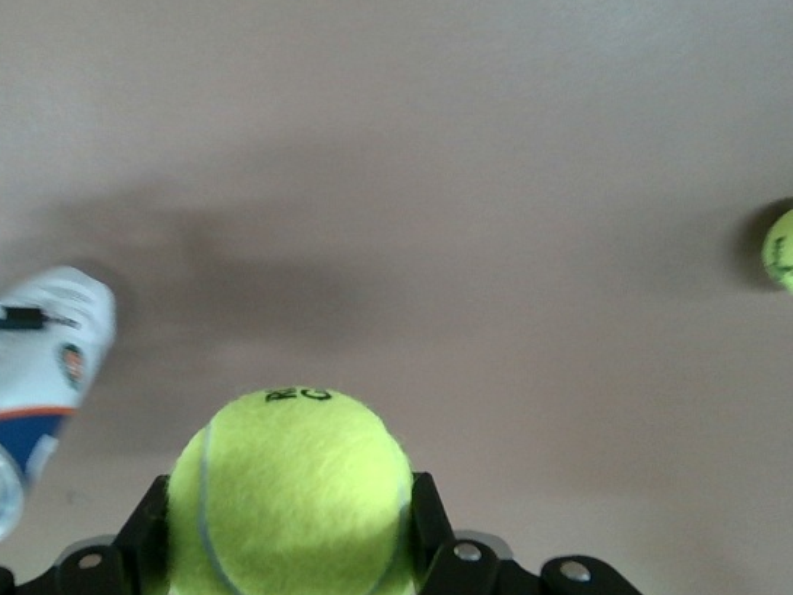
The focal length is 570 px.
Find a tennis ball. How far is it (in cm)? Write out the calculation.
Location: (291, 508)
Opposite edges: (168, 512), (411, 512)
Apparent size = 411 - 168 = 243 px
Actual size ≈ 5.9 cm
Depth = focal length * actual size / apparent size = 570 * 5.9 / 243 = 13.8 cm
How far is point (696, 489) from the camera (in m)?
0.478
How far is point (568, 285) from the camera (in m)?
0.432
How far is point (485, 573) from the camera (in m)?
0.106
